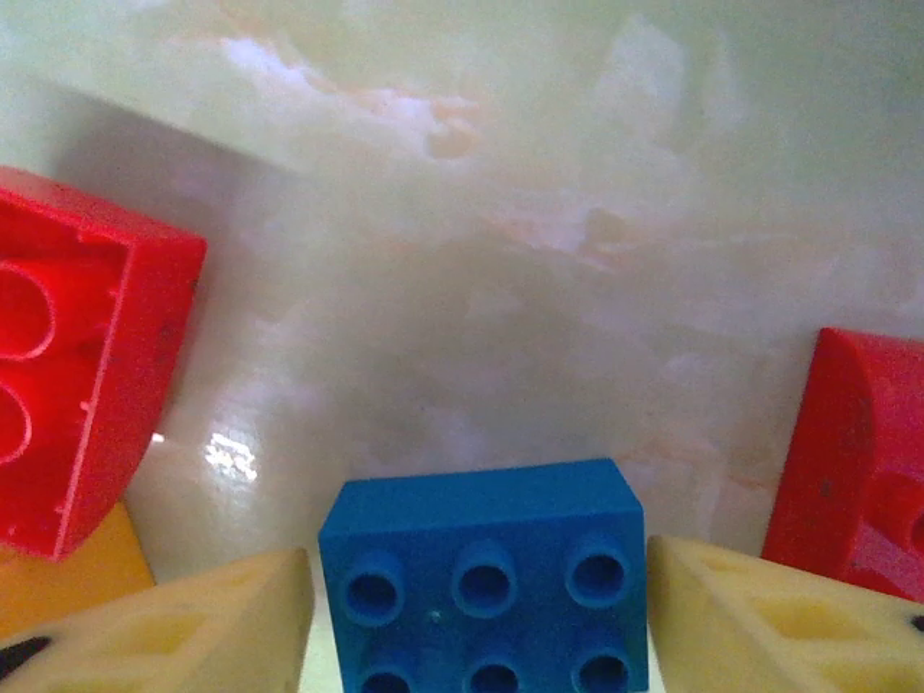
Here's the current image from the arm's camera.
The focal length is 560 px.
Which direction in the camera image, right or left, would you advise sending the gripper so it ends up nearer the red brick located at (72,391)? Left
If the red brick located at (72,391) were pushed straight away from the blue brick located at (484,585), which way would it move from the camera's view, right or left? Left
